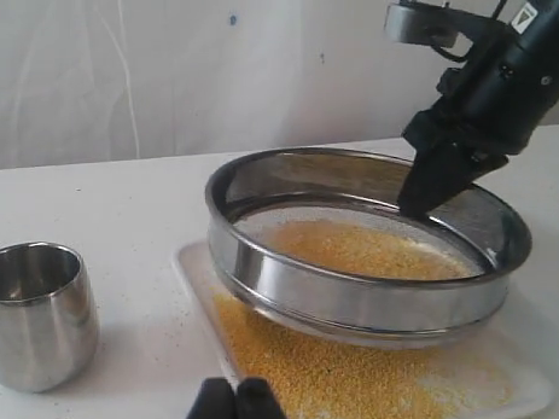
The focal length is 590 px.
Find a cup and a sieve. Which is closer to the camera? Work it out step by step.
Cup: pixel (15, 347), depth: about 34.2 cm
Sieve: pixel (258, 192), depth: about 46.6 cm
Depths: 34.2 < 46.6
Answer: cup
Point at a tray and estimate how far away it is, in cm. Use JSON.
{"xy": [533, 391], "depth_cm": 37.9}
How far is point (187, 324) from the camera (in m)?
0.44
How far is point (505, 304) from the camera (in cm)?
45.8
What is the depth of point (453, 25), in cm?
38.6
